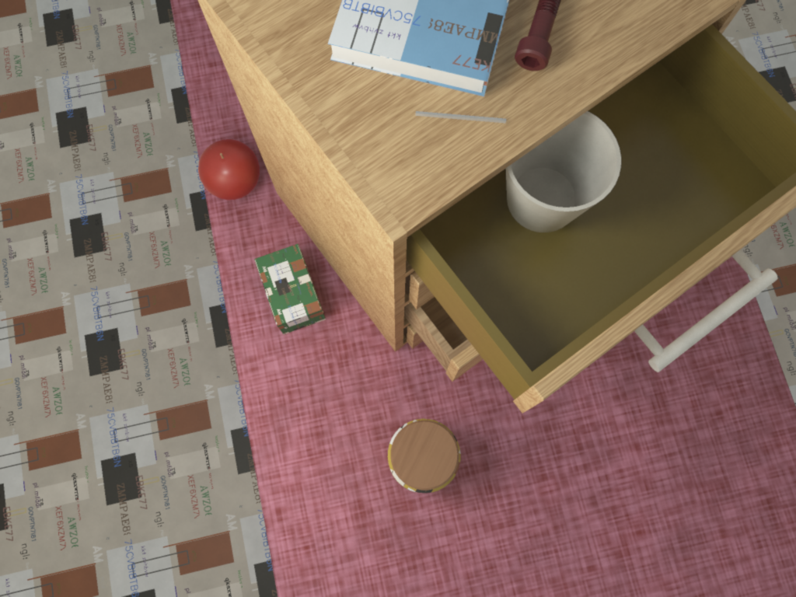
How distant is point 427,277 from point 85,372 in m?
1.304

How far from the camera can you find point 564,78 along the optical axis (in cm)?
54.6

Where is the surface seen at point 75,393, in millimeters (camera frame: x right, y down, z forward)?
(-717, 212, 1645)

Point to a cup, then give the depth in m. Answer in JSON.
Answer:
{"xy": [563, 175], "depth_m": 0.629}

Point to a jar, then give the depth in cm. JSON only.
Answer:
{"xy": [424, 455], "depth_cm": 78.7}

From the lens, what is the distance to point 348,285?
3.018 ft

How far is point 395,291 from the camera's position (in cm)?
64.6

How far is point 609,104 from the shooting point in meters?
0.651

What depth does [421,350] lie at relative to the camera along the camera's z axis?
926mm

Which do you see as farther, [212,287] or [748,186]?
[212,287]

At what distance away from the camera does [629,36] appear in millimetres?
555

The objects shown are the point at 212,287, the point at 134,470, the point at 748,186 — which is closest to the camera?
the point at 748,186

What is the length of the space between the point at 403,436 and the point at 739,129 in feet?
1.441

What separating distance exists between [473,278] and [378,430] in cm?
35.0

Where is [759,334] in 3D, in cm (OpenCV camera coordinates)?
(45.6, 4.6, 93.1)

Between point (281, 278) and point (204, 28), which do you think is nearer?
point (281, 278)

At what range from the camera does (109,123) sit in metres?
1.810

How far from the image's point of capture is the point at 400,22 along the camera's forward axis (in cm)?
53.3

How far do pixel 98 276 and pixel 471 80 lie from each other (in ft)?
4.605
